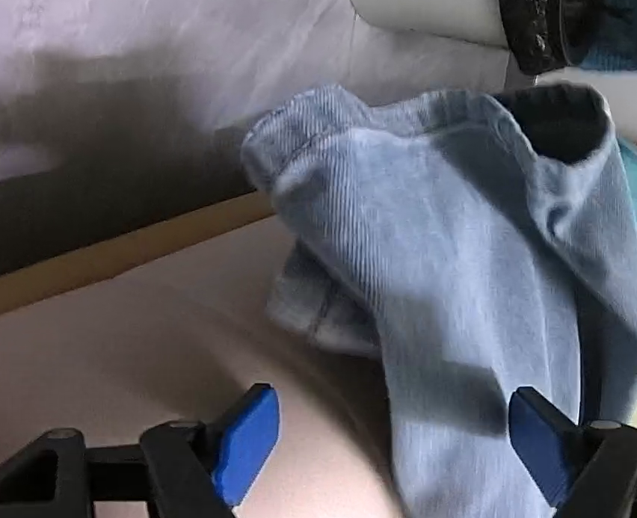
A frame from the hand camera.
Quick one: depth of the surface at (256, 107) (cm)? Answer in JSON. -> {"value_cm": 55.8}
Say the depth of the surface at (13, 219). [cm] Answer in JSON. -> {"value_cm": 38.1}
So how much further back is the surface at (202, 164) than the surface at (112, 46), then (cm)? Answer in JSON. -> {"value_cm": 12.2}
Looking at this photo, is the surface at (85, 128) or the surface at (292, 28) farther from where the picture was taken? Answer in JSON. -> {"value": "surface at (292, 28)"}
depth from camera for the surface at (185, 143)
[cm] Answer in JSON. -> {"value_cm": 49.9}
